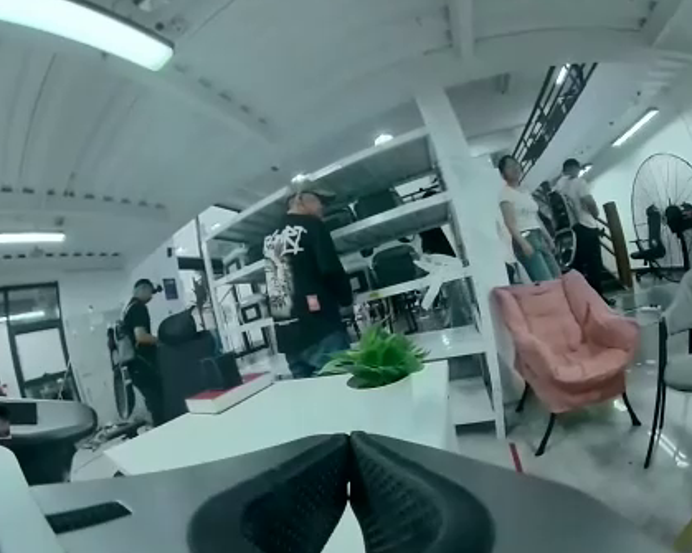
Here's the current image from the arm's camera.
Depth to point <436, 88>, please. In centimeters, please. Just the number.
186.6

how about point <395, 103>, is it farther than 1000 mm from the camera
Yes

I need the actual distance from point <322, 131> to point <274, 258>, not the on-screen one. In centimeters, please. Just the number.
180.9

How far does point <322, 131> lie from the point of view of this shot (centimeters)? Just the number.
238.9

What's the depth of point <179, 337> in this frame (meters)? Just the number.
1.201

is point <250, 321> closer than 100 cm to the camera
No

